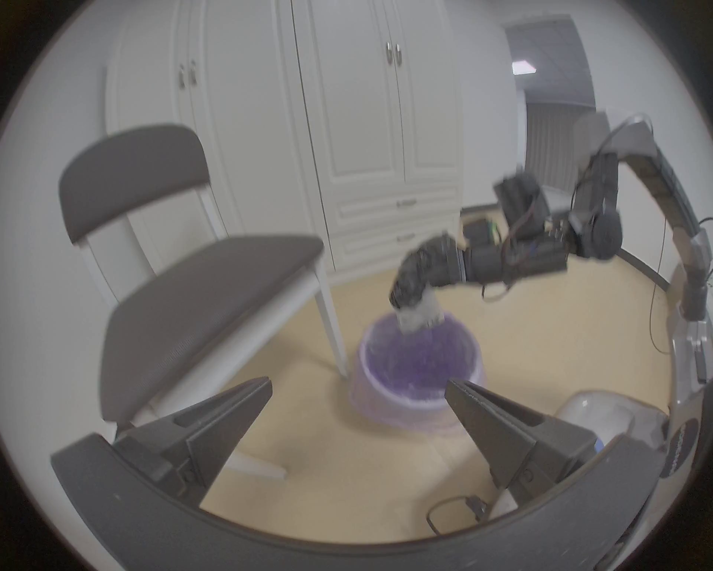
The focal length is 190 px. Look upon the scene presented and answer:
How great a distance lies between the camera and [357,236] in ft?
2.873

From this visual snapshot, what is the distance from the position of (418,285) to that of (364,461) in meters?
0.421

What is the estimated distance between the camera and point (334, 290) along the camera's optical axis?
37.70 inches

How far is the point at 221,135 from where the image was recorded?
473mm

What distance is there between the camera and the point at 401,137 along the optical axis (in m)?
0.698

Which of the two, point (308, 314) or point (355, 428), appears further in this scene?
point (308, 314)

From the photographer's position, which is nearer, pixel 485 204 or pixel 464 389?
pixel 464 389

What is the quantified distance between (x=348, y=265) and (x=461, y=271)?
0.728 metres

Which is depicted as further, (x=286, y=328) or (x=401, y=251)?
(x=401, y=251)

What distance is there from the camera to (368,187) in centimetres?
76.9

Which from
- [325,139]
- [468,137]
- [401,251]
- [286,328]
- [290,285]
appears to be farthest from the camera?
[468,137]

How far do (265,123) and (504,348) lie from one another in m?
1.134

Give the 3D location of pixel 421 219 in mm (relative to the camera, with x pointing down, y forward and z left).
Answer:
(-350, 945, -341)

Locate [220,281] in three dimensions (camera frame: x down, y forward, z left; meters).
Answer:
(-0.006, 0.227, 0.183)

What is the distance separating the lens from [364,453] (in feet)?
1.207

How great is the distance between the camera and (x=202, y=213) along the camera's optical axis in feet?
1.907

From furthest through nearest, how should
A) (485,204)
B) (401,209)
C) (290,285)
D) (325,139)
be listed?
(485,204), (401,209), (325,139), (290,285)

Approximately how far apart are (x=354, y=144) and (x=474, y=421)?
0.863 m

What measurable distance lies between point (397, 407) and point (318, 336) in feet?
1.615

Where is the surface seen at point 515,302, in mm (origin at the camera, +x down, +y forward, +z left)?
(71, 694, -700)

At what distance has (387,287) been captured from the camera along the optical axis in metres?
0.918

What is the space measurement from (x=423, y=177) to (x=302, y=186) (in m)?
0.572

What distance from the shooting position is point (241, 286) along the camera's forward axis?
0.684 ft
